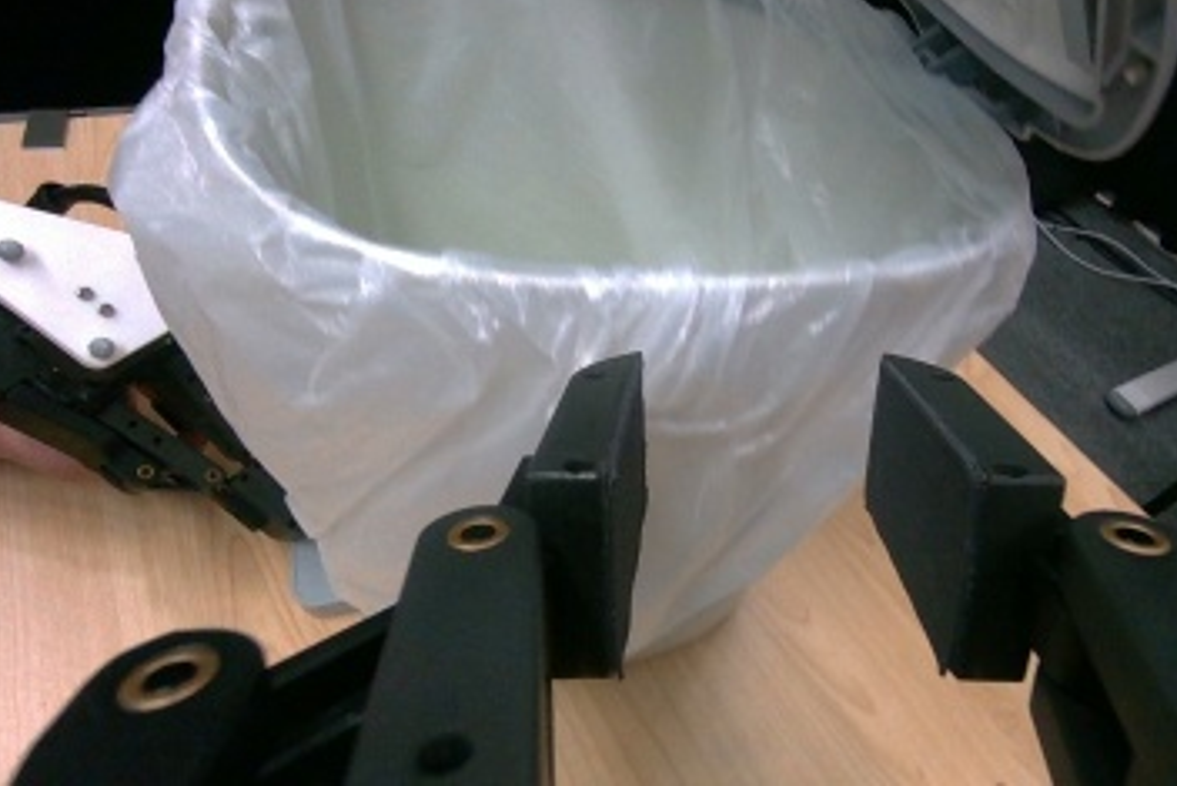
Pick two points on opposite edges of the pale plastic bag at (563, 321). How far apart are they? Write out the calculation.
Physical size ≈ 18.8 cm
Opposite edges: (168, 321), (1001, 321)
Apparent size = 1001 − 168 = 833 px
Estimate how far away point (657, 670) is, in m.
0.330
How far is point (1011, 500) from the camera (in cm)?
7.2
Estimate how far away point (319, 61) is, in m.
0.217
